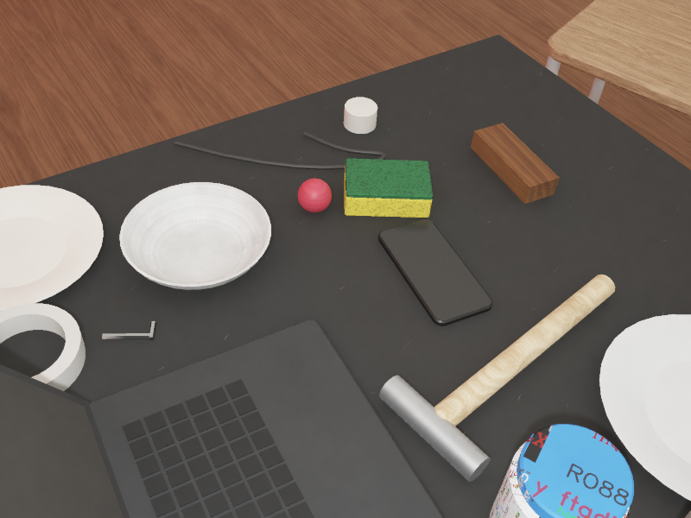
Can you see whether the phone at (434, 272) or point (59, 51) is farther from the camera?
point (59, 51)
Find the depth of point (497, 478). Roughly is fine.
65 cm
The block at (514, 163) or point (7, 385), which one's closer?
point (7, 385)
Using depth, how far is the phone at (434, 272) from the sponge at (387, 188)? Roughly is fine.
12 cm
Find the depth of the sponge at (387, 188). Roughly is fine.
86 cm
